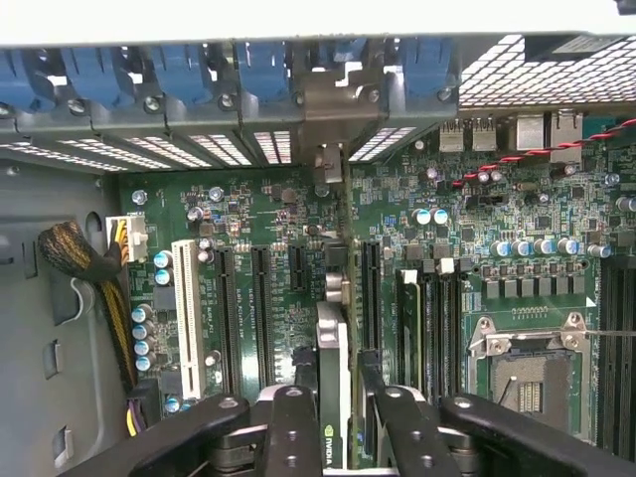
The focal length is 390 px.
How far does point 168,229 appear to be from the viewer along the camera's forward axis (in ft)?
0.706

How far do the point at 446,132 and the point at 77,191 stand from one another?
0.605ft

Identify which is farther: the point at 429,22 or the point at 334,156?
the point at 334,156

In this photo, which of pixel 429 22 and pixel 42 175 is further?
pixel 42 175

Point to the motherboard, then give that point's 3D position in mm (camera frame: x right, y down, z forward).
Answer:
[278, 214], at (-21, -16, 218)

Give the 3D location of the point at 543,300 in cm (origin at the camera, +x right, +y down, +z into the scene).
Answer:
(13.4, 3.4, 22.9)

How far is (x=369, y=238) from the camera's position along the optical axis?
8.73 inches

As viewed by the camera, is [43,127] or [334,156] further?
[334,156]

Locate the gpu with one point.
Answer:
(334, 374)

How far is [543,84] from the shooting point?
154mm

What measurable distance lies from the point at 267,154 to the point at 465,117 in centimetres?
10.5

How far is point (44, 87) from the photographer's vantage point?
0.098 meters

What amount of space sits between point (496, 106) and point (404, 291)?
0.335 feet

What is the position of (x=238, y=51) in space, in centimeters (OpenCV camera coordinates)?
(-1.9, -4.6, 9.3)

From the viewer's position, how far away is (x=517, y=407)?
0.762 feet

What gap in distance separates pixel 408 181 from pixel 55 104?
0.553ft

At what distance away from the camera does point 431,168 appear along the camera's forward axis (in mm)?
210

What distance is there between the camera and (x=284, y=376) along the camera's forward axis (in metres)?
0.224

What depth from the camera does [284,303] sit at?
0.222 m
